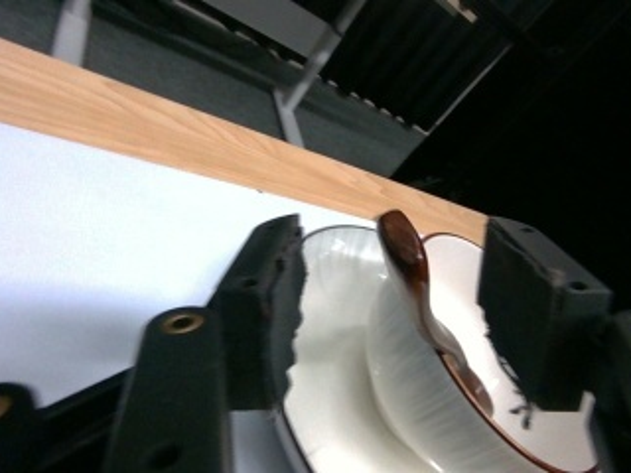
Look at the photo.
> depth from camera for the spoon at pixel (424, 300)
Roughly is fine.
14 cm
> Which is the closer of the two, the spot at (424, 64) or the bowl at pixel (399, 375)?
The bowl at pixel (399, 375)
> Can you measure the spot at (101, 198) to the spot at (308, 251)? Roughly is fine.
10 cm
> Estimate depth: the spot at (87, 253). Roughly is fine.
18 cm
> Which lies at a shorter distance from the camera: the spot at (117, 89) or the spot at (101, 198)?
The spot at (101, 198)
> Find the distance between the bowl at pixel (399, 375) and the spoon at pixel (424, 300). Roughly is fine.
3 cm
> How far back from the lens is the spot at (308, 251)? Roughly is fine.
22 cm
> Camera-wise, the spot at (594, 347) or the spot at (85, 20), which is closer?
The spot at (594, 347)
